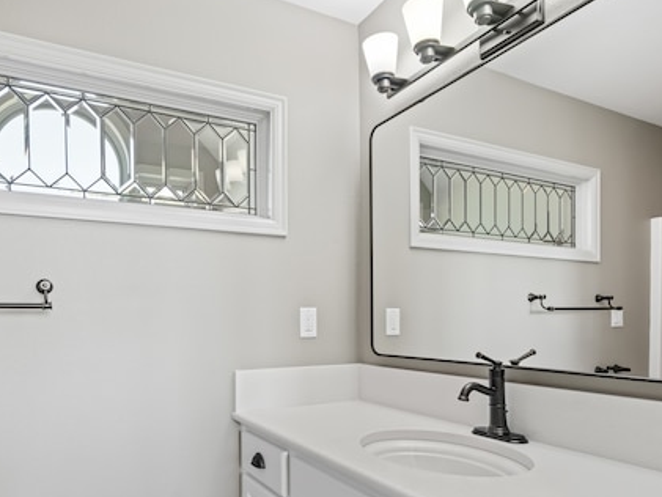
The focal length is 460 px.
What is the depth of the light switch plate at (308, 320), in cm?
194.4
